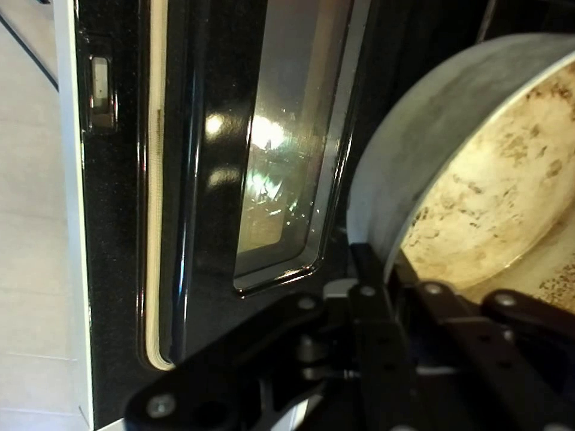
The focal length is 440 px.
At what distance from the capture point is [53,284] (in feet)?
3.946

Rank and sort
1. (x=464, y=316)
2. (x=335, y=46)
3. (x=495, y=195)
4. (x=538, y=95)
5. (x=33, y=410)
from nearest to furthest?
1. (x=464, y=316)
2. (x=538, y=95)
3. (x=495, y=195)
4. (x=335, y=46)
5. (x=33, y=410)

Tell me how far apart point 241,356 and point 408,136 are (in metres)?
0.098

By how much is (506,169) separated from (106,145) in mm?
299

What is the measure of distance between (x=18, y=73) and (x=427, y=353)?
107.9cm

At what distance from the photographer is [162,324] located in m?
0.466

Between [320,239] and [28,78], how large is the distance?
0.783 m

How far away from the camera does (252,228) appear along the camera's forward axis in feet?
1.800

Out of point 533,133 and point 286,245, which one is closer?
point 533,133

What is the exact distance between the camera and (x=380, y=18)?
44.9 centimetres

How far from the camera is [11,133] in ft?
3.296

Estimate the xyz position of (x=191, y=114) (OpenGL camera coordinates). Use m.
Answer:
(-0.078, 0.083, -0.361)

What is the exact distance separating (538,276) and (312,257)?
355mm

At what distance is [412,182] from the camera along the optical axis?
140mm

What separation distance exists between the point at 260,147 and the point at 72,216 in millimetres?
204

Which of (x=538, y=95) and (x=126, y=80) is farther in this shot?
(x=126, y=80)

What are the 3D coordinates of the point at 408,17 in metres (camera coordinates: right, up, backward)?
(0.131, 0.215, -0.475)

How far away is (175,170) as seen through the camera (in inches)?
15.37

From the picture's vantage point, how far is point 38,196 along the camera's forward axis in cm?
108.0

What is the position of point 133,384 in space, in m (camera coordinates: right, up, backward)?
(-0.173, -0.191, -0.499)

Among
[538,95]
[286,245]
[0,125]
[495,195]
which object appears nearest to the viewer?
[538,95]

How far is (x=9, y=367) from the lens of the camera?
1.329 m

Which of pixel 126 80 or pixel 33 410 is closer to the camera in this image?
pixel 126 80
